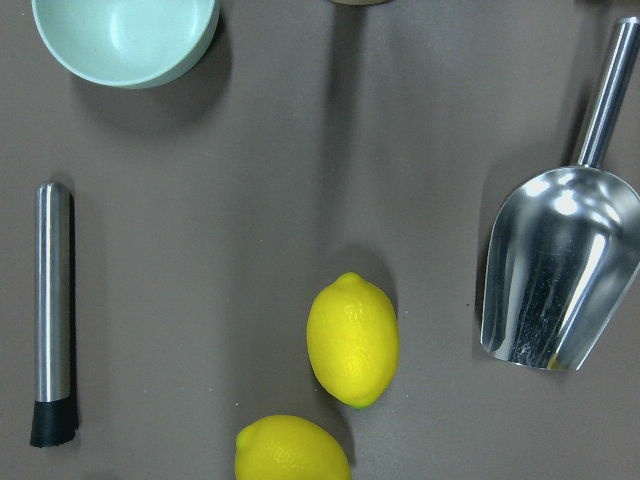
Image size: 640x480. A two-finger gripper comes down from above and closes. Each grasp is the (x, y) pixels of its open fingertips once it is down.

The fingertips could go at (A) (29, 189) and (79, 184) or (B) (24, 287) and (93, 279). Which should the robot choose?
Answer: B

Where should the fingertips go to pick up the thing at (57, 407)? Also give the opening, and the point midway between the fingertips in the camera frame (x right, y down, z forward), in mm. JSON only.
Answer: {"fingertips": [[28, 316], [89, 322]], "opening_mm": 54, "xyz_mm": [-215, 66, 379]}

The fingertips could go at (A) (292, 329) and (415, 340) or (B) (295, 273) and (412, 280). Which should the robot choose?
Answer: A

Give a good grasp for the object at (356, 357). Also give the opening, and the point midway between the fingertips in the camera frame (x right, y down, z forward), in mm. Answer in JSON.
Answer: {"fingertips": [[294, 334], [412, 337]], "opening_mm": 84, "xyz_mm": [22, 69, 329]}

